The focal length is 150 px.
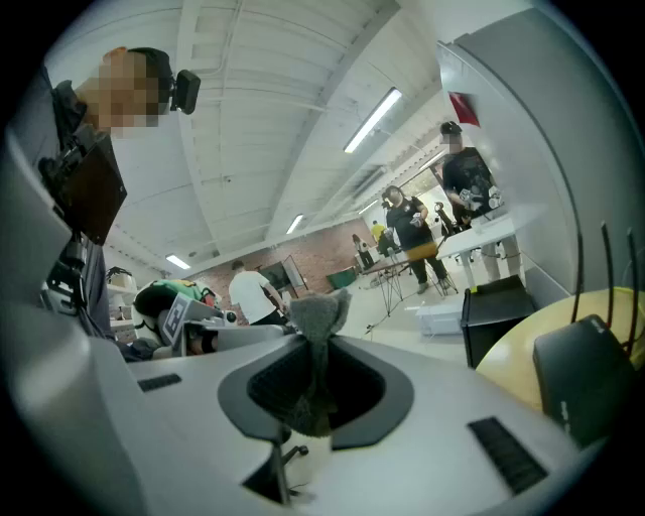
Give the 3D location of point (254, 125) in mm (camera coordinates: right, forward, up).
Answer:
(-881, 1510, 1713)

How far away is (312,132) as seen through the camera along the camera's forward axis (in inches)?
70.11

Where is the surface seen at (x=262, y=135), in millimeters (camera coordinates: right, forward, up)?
(-837, 1714, 1705)

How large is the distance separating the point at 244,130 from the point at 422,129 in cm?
377.7

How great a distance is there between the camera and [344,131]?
2130 mm

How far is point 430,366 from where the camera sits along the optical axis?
0.169ft

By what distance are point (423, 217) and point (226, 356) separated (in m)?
2.16

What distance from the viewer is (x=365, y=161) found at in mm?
2859

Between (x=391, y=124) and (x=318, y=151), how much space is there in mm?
1434

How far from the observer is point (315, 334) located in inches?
3.76

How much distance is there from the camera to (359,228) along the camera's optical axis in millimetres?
5059

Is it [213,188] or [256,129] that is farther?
[213,188]

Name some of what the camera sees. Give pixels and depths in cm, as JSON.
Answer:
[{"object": "cloth", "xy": [320, 315], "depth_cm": 9.7}]

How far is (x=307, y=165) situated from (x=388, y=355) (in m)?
3.15

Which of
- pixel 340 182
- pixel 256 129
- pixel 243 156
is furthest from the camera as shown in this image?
pixel 340 182

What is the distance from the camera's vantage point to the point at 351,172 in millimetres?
3257

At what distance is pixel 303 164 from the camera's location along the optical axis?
2563 mm

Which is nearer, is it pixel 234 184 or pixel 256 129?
pixel 256 129
